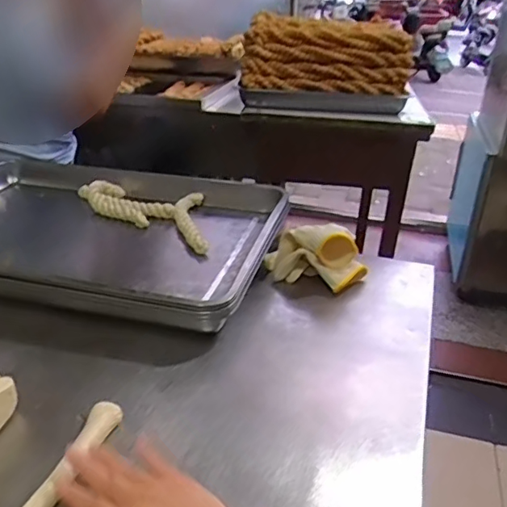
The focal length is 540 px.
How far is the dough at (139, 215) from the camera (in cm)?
95.1
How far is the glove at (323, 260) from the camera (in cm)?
78.0
